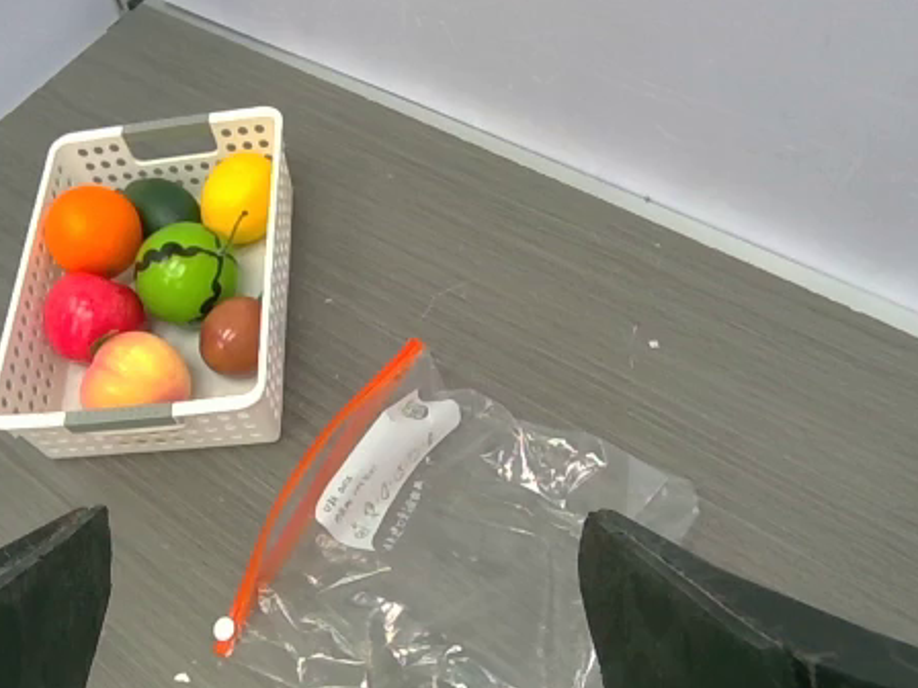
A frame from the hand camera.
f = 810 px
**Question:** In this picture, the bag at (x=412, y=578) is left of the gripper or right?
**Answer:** The bag is positioned to the gripper's right.

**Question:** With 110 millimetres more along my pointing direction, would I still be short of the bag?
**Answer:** Yes

